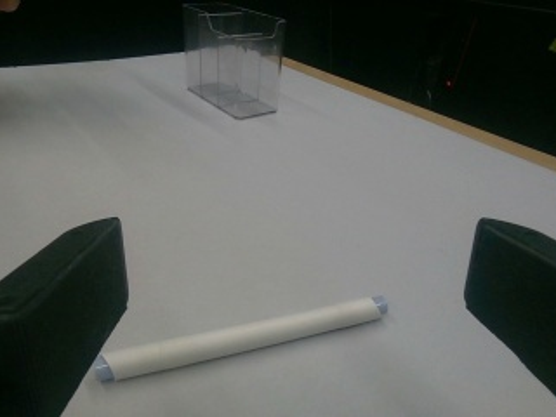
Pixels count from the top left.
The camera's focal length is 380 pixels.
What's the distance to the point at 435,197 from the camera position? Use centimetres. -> 33 centimetres
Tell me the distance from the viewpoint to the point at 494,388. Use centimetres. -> 18 centimetres
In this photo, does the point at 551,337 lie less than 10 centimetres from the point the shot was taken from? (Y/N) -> Y
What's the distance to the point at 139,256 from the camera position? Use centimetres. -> 23 centimetres
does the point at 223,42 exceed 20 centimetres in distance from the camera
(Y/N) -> Y
